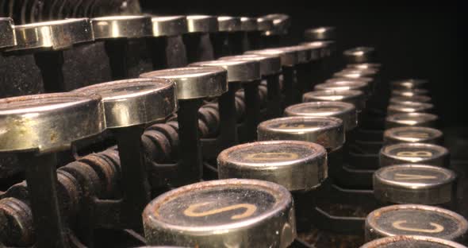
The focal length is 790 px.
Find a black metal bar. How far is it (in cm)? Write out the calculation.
Pixel: (132, 174)
Edges: (129, 126), (136, 229)
Size in pixels = √((136 − 129)² + (229 − 126)²) = 103 px
Real size ≈ 1.4 cm
Distance = focal length × real size / size in pixels = 790 × 1.4 / 103 = 10.7 cm
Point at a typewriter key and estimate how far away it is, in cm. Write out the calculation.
Pixel: (130, 131)
Edges: (132, 226), (135, 79)
Size in pixels = √((135 − 132)² + (226 − 79)²) = 147 px
Real size ≈ 2.0 cm
Distance = focal length × real size / size in pixels = 790 × 2.0 / 147 = 10.7 cm
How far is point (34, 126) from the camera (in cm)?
8.1
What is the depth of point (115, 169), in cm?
12.2
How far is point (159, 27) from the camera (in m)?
0.136
